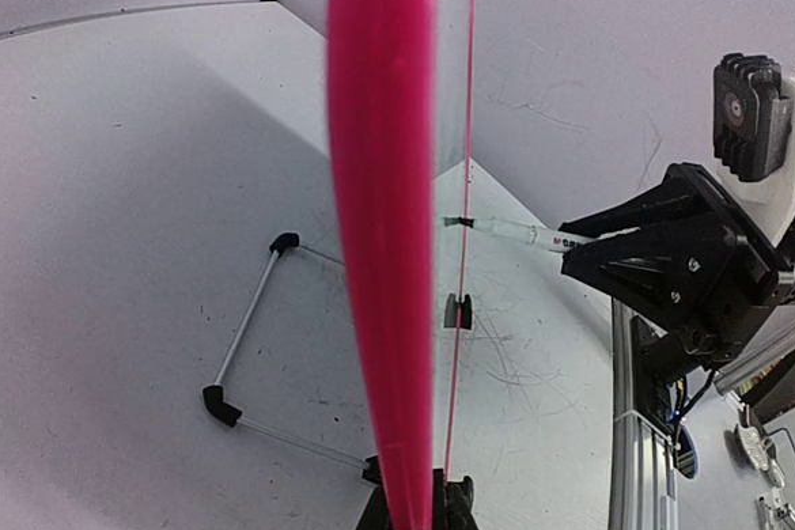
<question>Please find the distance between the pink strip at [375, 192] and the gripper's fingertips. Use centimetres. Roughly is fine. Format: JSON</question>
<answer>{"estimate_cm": 8}</answer>
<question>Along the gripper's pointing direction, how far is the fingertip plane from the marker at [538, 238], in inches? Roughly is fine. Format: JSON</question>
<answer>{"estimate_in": 5}</answer>
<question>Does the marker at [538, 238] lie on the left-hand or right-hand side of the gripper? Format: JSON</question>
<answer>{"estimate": "right"}</answer>
